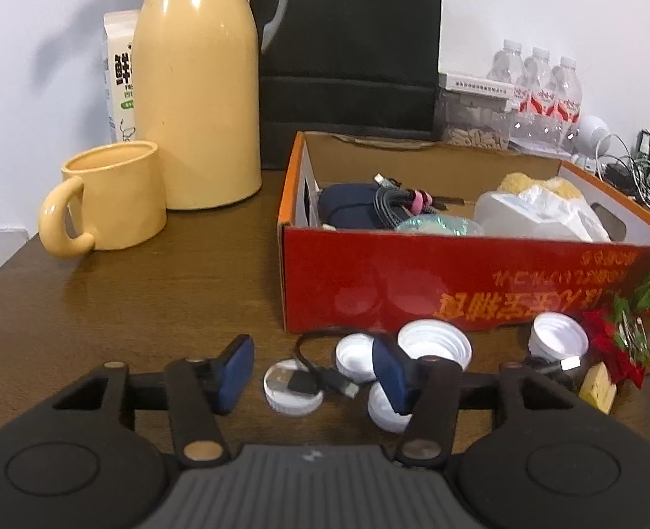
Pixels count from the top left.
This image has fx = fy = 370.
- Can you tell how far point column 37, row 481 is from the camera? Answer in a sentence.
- The depth is 4.0 centimeters.
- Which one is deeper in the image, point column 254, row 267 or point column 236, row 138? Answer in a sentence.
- The farther one is point column 236, row 138.
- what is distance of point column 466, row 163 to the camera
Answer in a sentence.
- Its depth is about 38.6 centimeters.
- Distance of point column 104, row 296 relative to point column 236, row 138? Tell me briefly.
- Close to 20.2 centimeters.
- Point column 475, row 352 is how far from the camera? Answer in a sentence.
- I'd say 20.4 centimeters.
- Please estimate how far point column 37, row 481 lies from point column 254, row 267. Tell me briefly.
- ~24.0 centimeters
